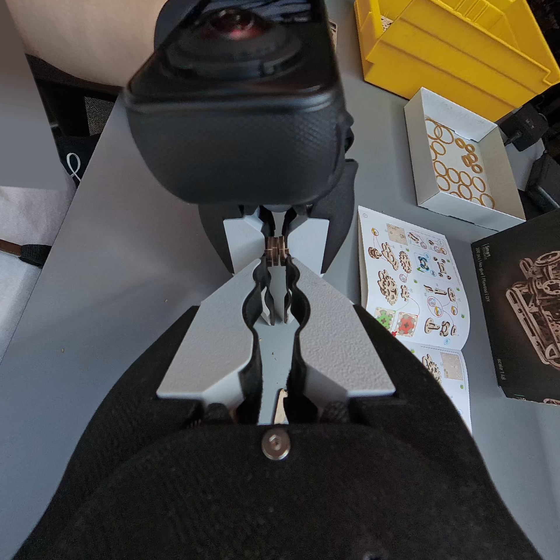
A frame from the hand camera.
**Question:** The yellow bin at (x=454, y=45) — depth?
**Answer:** The depth of the yellow bin at (x=454, y=45) is 30.9 centimeters.

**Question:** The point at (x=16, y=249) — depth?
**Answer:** The depth of the point at (x=16, y=249) is 17.2 centimeters.

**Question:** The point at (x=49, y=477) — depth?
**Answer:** The depth of the point at (x=49, y=477) is 13.9 centimeters.

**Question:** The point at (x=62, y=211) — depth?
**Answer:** The depth of the point at (x=62, y=211) is 21.6 centimeters.

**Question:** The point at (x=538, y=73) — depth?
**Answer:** The depth of the point at (x=538, y=73) is 33.7 centimeters.

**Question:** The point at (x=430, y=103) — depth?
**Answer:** The depth of the point at (x=430, y=103) is 36.4 centimeters.

